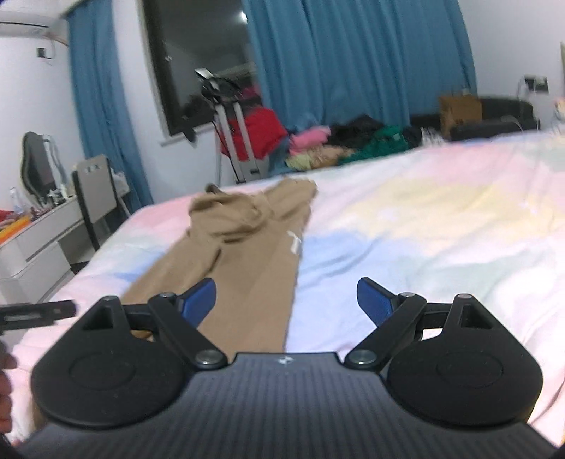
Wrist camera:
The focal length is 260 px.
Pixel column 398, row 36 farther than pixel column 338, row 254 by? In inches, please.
36.7

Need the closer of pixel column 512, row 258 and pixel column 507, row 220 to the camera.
pixel column 512, row 258

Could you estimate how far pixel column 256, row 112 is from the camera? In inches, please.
51.4

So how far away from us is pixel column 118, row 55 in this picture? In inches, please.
54.7

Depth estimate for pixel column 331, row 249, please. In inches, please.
15.4

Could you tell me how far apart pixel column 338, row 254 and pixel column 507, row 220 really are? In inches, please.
11.9

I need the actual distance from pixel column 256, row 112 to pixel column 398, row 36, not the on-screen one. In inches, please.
43.2

